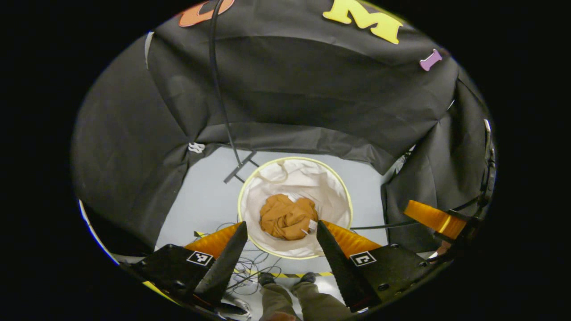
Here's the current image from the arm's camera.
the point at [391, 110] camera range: 0.54m
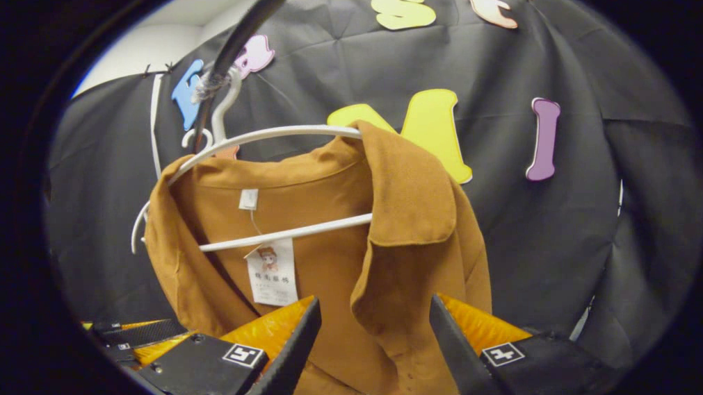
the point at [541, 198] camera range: 0.50m
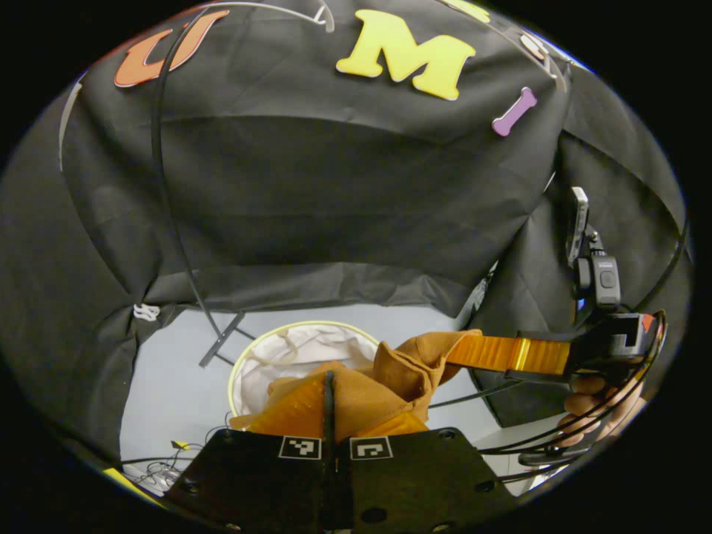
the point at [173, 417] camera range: 0.49m
